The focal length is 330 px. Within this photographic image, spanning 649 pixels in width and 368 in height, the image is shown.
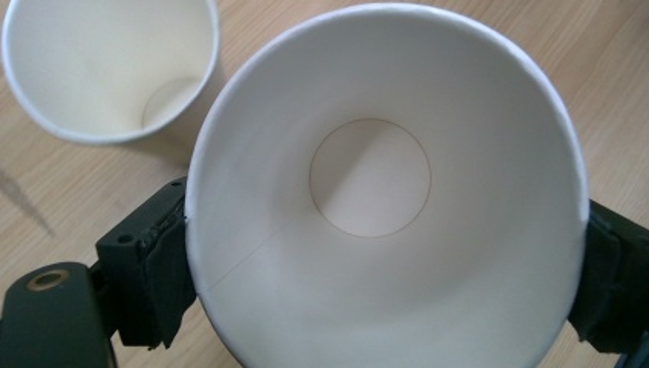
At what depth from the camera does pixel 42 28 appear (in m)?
0.13

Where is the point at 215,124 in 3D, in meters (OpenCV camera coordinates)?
(-0.023, -0.013, 0.072)

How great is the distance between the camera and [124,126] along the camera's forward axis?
0.574 feet

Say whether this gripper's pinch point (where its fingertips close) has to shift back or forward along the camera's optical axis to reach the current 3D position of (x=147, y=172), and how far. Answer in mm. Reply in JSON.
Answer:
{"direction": "forward", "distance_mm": 81}

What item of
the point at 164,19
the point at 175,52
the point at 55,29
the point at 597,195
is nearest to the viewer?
the point at 55,29

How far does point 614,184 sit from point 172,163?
0.29m

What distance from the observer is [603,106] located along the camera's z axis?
9.03 inches

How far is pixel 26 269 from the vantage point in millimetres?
178

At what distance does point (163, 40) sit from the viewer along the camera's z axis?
0.17 metres

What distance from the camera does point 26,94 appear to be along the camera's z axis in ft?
0.38

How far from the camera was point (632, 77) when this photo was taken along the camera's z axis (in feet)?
0.77

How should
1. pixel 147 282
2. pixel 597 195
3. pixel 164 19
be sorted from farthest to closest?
pixel 597 195 → pixel 164 19 → pixel 147 282

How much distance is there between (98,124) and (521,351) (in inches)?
6.83

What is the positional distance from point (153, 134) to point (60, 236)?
12.2 cm

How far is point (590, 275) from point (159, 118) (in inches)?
8.26

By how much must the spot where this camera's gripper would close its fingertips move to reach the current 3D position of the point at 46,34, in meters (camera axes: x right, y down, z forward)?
(-0.118, -0.064, 0.015)

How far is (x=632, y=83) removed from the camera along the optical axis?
23.5 centimetres

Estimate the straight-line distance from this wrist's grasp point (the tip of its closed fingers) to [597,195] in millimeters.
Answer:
201

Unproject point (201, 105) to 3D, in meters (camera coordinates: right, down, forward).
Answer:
(-0.043, -0.028, 0.117)

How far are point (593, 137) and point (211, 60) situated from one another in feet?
0.82

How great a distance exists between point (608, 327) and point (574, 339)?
18.0 centimetres

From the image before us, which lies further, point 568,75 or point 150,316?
point 568,75

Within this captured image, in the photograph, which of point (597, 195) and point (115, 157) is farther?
point (597, 195)

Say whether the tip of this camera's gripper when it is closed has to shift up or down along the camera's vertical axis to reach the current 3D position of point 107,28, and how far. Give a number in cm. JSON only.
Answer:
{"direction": "up", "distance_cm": 7.5}

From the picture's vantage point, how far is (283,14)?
0.22 meters

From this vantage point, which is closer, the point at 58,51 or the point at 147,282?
the point at 147,282

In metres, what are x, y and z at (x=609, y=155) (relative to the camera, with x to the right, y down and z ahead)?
(0.195, -0.019, 0.223)
